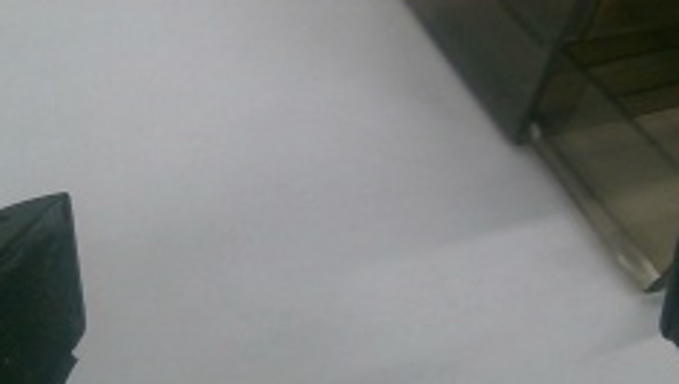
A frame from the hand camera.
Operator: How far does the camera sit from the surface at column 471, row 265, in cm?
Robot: 16.7 centimetres.
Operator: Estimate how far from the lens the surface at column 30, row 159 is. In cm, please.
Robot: 17.5 centimetres.
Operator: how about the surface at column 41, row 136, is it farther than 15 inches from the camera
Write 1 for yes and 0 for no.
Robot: 0
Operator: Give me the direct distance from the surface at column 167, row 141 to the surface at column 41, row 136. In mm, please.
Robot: 37 millimetres.
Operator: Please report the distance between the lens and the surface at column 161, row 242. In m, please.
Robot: 0.162 metres.
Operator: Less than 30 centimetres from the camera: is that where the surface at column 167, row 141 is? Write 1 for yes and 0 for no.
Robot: 1
